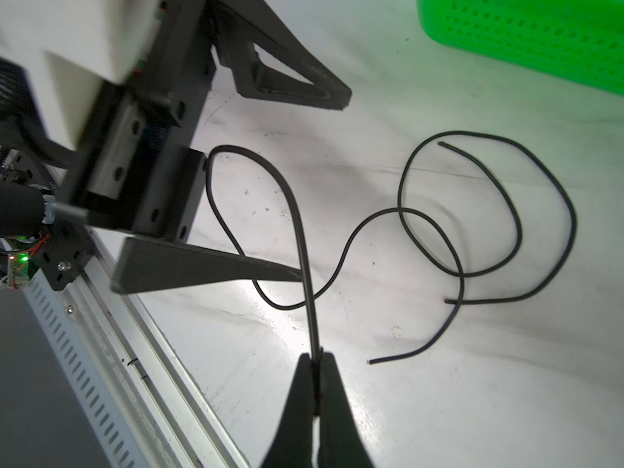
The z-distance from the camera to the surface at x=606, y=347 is 18.4 centimeters.
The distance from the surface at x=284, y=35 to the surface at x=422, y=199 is 16.1 centimeters.
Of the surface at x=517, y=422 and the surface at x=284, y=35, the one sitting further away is the surface at x=517, y=422.
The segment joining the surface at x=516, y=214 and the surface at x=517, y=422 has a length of 14.4 centimeters.
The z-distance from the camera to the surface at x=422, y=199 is 22.5 centimeters.
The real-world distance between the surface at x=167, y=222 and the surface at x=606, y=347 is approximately 29.8 centimeters.
